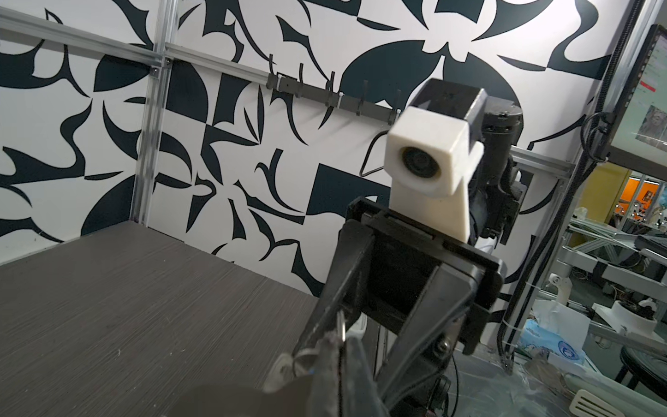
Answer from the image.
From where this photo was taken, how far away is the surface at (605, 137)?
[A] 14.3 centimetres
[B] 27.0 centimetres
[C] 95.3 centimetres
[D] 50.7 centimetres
[D] 50.7 centimetres
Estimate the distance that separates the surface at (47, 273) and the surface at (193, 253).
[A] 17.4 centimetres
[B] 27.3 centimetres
[B] 27.3 centimetres
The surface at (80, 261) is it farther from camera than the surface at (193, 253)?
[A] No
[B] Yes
[A] No
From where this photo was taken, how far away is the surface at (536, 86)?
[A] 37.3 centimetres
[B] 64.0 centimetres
[B] 64.0 centimetres
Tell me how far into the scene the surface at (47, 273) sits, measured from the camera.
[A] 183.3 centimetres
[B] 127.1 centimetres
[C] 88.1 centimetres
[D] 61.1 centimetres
[D] 61.1 centimetres
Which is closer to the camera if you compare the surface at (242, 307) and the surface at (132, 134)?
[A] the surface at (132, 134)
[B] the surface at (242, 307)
[B] the surface at (242, 307)
